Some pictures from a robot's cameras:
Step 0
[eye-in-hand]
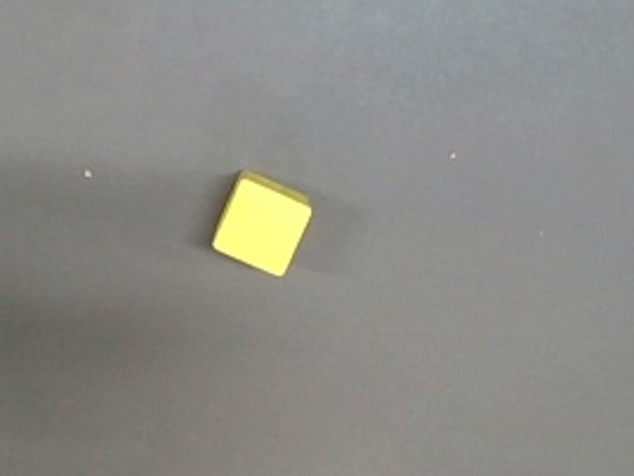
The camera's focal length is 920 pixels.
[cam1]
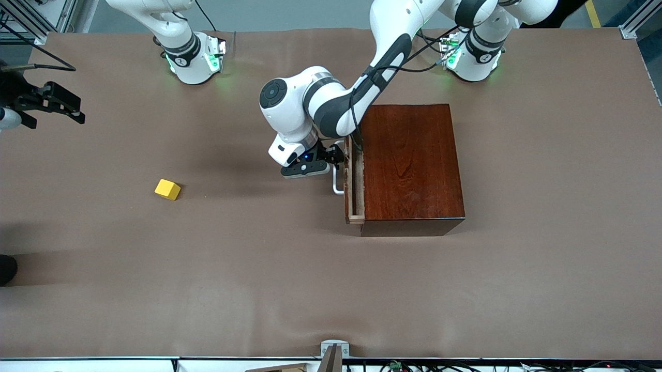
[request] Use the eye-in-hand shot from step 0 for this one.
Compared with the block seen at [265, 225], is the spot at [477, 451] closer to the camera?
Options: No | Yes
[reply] No
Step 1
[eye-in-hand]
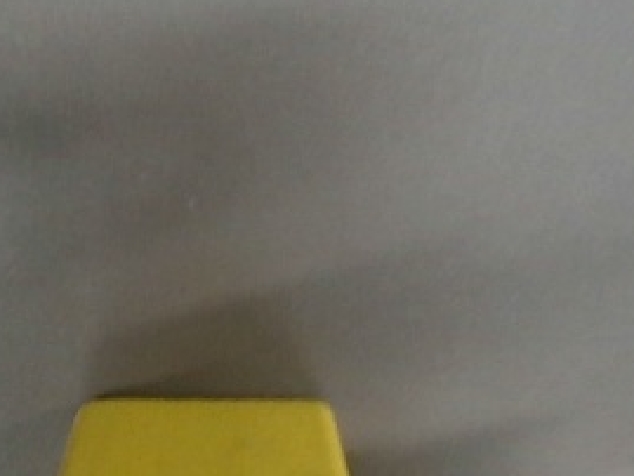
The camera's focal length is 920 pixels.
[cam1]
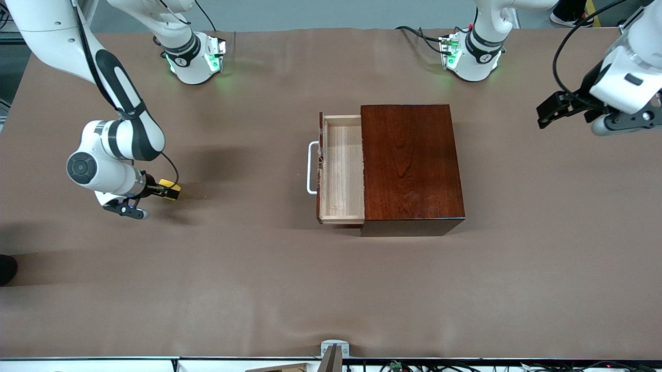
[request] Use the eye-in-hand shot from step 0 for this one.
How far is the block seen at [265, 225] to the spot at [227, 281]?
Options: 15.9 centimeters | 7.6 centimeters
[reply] 7.6 centimeters
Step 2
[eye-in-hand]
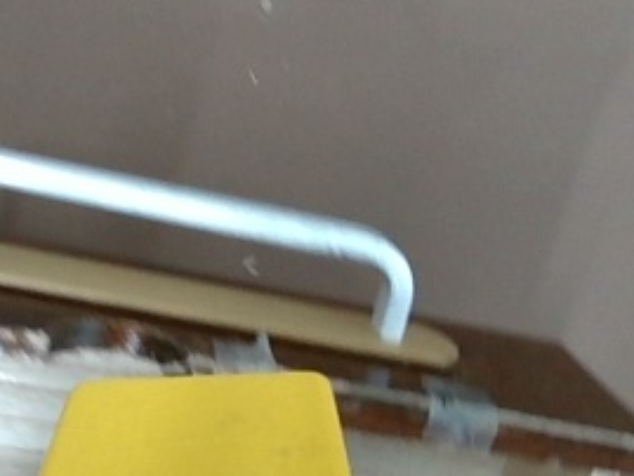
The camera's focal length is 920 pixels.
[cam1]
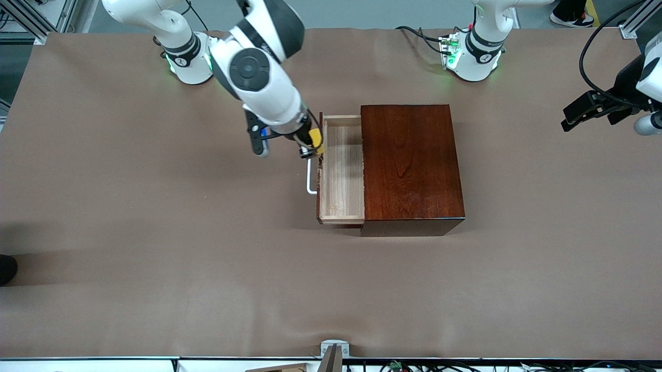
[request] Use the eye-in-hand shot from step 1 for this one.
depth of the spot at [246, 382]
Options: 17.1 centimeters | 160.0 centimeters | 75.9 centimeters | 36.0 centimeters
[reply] 17.1 centimeters
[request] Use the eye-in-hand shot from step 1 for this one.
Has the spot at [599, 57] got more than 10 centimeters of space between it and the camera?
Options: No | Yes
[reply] Yes
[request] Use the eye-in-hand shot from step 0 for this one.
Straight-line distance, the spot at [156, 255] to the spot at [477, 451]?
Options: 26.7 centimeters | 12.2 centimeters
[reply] 26.7 centimeters
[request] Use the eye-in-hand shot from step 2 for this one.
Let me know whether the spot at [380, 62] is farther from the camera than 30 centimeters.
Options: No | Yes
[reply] Yes
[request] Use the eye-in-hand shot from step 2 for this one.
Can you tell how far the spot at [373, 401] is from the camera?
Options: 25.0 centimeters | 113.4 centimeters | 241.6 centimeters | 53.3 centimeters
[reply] 25.0 centimeters
